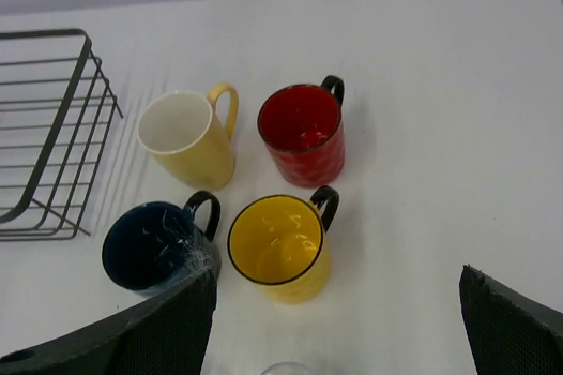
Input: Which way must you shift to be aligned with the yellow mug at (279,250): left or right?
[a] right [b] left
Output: [b] left
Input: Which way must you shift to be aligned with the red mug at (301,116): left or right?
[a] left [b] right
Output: [a] left
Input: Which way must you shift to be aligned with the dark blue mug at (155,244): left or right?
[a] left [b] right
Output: [a] left
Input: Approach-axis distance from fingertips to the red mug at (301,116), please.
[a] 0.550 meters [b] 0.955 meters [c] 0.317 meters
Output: [c] 0.317 meters
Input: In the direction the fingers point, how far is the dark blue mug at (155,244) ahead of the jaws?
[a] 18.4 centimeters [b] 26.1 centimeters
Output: [a] 18.4 centimeters
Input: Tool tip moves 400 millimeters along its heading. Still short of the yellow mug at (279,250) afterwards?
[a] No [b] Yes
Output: [a] No
